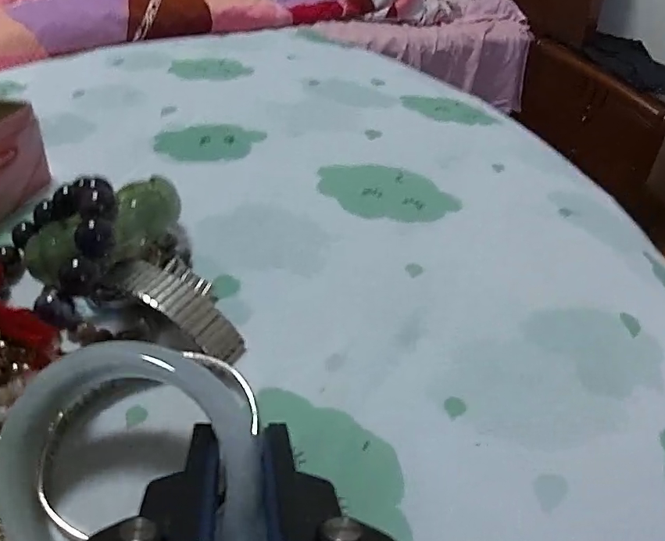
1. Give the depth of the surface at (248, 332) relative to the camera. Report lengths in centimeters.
The camera is 16.5 centimeters from the surface at (248, 332).
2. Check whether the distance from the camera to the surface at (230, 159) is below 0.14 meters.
nope
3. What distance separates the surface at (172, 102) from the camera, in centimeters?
Somewhere near 30.0 centimeters.
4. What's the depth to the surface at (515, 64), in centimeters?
Depth: 134.5 centimeters.
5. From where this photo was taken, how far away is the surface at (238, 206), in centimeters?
Somewhere near 22.0 centimeters.
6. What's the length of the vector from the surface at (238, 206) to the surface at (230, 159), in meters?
0.042 meters or so.
